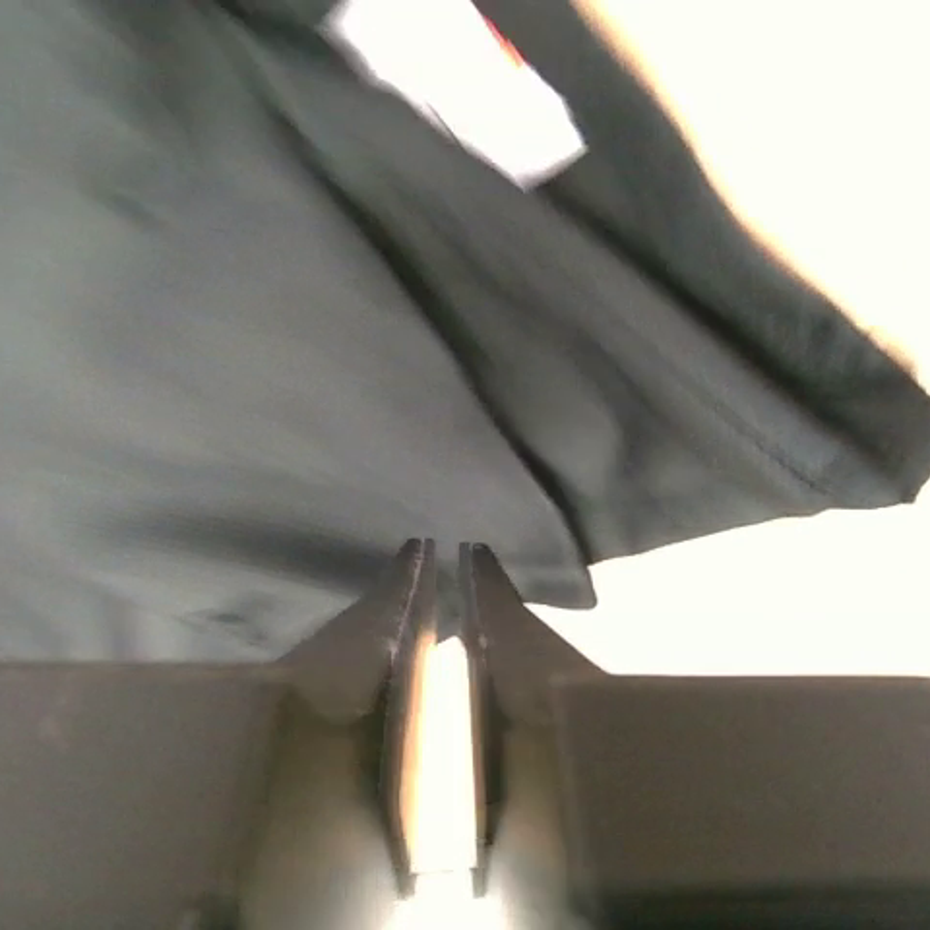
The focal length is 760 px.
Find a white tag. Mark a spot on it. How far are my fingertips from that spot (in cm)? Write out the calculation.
Where the fingertips would meet: pixel (442, 555), depth ≈ 14.9 cm
White tag: pixel (454, 82), depth ≈ 12.0 cm
Ahead = object depth - fingertip depth = 12.0 - 14.9 = -2.9 cm
Right of the fingertips ≈ 0.2 cm
Down from the fingertips ≈ -7.9 cm
Straight-line distance = sqrt(ahead^2 + right^2 + down^2) = sqrt((-2.9)^2 + 0.2^2 + (-7.9)^2) = 8.4 cm
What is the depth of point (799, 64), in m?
0.107
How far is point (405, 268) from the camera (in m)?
0.145
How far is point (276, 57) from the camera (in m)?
0.123
